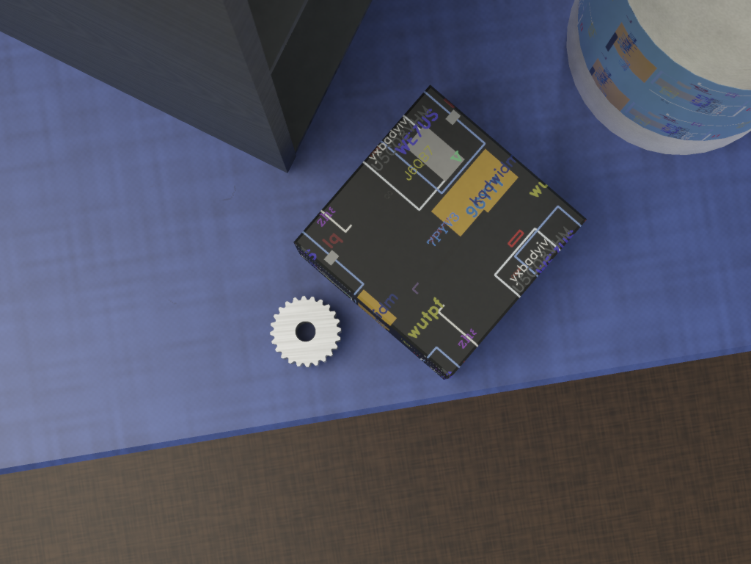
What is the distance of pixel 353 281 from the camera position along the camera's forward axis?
0.65 meters

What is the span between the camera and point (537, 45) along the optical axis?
719mm

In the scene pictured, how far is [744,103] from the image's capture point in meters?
0.59

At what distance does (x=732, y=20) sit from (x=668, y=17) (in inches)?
0.85

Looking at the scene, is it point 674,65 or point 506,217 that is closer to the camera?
point 674,65

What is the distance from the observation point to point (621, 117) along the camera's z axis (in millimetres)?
685

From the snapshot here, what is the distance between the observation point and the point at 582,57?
2.238ft

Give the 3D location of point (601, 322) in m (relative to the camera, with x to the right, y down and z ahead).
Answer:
(0.075, 0.013, 0.714)

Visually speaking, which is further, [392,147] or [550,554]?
[550,554]

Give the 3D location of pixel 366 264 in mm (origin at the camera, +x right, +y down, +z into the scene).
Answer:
(-3, -5, 652)

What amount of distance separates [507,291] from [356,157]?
0.301 feet

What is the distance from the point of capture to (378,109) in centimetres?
71.8

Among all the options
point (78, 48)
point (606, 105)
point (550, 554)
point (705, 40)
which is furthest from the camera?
point (550, 554)

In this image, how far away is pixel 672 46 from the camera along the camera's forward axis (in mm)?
556

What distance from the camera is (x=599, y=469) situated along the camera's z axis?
1.50 meters

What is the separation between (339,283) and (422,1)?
116 millimetres
